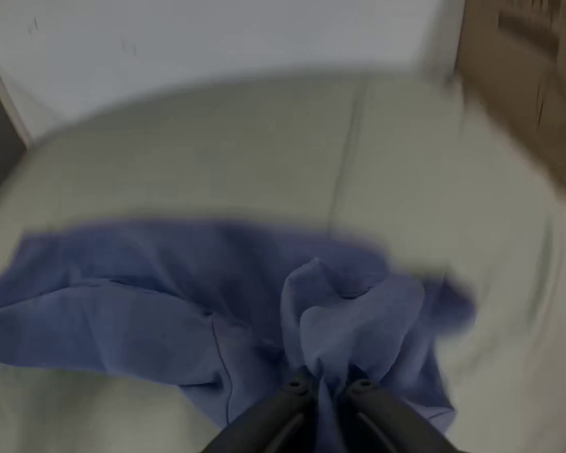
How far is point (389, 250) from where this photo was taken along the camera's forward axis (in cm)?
27.8

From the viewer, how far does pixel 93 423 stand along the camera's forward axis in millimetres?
197

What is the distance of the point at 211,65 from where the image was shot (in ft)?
2.442

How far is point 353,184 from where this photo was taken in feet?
1.152

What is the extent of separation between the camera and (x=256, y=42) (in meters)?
0.694

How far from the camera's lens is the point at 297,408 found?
0.076 metres

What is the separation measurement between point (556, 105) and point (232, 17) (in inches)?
29.52

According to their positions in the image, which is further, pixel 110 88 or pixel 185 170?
pixel 110 88

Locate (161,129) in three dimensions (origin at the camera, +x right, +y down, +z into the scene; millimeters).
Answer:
(-248, -196, 544)

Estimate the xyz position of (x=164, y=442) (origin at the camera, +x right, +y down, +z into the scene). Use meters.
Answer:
(-0.104, 0.170, 0.184)

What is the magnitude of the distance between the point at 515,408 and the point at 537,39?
586 mm

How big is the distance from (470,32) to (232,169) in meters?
0.701

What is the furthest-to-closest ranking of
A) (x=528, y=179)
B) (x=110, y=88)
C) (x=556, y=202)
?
(x=110, y=88) > (x=528, y=179) > (x=556, y=202)

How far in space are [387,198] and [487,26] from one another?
573 millimetres

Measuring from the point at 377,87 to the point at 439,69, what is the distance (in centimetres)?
26.6

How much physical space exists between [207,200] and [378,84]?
17.78 inches

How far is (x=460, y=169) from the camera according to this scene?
351mm

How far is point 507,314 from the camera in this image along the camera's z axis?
208 mm

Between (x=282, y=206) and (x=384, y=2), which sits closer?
(x=282, y=206)

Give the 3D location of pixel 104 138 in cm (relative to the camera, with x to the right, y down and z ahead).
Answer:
(-41.0, -20.2, 58.1)

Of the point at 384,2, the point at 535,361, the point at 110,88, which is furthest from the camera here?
the point at 110,88

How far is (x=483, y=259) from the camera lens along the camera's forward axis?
0.252m

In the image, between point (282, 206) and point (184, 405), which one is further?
point (282, 206)
